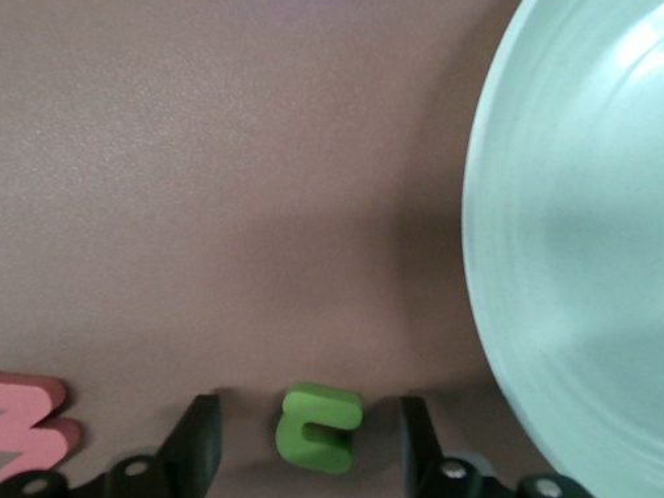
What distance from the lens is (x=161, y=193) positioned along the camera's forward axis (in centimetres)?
15.3

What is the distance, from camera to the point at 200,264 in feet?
0.508

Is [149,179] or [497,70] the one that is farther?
[149,179]

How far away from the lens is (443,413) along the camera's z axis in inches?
6.16

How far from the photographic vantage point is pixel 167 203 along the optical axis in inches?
6.03

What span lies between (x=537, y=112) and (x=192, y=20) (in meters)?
0.101

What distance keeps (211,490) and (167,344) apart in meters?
0.049

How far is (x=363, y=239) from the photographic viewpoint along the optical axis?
0.497 feet

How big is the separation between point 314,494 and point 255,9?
14.9 cm

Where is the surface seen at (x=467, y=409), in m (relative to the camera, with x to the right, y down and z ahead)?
(0.042, 0.049, 0.156)

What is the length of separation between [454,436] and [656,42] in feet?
0.422

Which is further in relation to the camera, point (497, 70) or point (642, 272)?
point (642, 272)

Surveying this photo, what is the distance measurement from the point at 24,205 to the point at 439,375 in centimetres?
13.6

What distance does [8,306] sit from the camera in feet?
0.522

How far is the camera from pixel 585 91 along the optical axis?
13.8cm

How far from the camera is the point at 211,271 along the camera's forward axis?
0.155 meters

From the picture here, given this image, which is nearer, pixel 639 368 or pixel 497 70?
pixel 497 70

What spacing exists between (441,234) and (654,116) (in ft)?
0.223

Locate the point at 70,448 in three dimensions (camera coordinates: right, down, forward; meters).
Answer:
(-0.080, 0.061, 0.158)

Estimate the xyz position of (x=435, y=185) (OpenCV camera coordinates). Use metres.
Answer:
(0.031, -0.019, 0.149)

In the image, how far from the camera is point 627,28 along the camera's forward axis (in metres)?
0.135
